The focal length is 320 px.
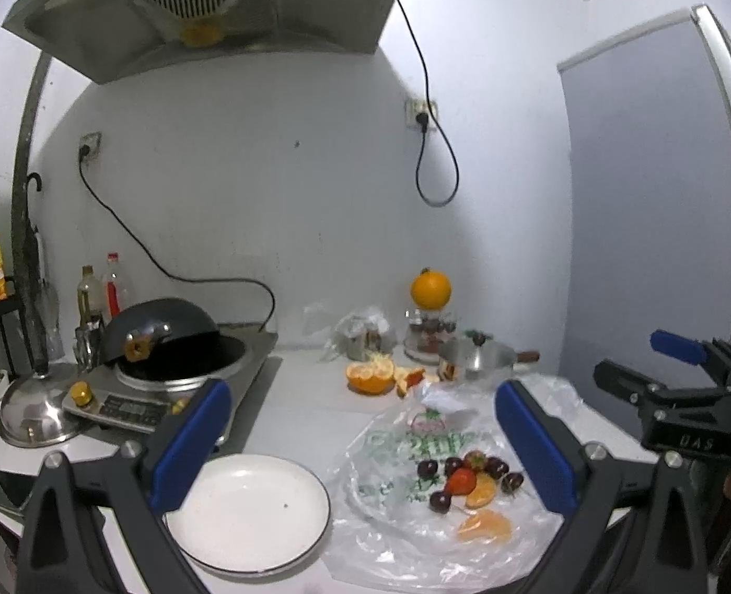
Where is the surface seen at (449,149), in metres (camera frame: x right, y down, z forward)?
(0.233, -0.407, 0.801)

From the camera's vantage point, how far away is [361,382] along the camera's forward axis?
1.899ft

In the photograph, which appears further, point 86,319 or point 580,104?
point 86,319

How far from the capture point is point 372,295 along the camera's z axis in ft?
2.766

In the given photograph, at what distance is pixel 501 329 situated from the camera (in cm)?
92.9

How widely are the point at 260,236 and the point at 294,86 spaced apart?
41.9cm

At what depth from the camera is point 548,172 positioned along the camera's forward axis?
33.89 inches

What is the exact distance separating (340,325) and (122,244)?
0.659 meters

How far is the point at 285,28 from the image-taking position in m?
0.607

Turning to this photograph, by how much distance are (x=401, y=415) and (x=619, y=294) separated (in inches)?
22.07

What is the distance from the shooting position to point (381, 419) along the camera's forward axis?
40.8cm

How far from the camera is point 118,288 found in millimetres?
654

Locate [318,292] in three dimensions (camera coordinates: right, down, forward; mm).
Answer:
(-119, -11, 820)

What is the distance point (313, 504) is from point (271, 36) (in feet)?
3.311

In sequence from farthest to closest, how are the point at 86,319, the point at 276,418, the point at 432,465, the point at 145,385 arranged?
the point at 86,319
the point at 276,418
the point at 145,385
the point at 432,465

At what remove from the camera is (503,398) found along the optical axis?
105 mm

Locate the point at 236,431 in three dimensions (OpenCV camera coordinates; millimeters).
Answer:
(-207, 218, 455)

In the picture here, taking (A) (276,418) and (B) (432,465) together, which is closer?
(B) (432,465)

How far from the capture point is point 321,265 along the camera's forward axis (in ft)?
2.649

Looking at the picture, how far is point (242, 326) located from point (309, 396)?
0.309 metres

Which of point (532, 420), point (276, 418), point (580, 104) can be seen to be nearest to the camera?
point (532, 420)

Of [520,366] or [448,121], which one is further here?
[448,121]

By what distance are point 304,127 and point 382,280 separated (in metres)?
0.453
